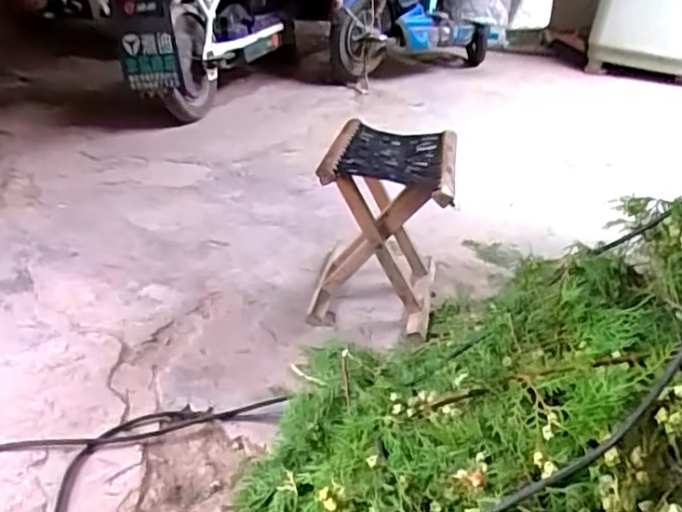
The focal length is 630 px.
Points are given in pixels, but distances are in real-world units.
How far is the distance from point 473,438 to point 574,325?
0.212 meters

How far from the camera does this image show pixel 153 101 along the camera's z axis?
77.78 inches

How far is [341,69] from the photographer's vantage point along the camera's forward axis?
285.9 cm

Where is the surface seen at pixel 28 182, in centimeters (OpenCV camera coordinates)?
(-75.7, -17.7, 154.7)

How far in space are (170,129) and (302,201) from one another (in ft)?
1.842

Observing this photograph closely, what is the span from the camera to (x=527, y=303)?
89.1cm

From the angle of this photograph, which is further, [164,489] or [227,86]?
[227,86]

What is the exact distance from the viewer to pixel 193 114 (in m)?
2.022

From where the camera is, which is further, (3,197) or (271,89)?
(271,89)

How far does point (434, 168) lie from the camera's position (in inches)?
46.73

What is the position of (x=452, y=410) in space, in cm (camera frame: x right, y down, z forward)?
(14.8, 20.4, 83.8)

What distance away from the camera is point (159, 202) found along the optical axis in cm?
157.0

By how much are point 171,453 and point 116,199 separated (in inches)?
30.13

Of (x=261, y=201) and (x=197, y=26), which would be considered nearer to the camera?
(x=261, y=201)

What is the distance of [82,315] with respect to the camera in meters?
1.202

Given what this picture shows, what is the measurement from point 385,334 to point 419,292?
0.120 m

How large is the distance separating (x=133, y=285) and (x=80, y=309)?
10.5 centimetres

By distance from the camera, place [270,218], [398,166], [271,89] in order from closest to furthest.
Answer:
1. [398,166]
2. [270,218]
3. [271,89]

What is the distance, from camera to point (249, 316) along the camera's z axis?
1.233 m

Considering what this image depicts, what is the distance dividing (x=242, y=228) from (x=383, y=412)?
0.729 m

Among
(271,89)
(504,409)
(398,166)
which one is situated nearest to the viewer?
(504,409)

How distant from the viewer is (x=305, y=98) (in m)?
2.338

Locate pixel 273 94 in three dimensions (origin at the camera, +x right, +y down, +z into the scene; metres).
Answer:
(-0.246, -0.585, 2.304)
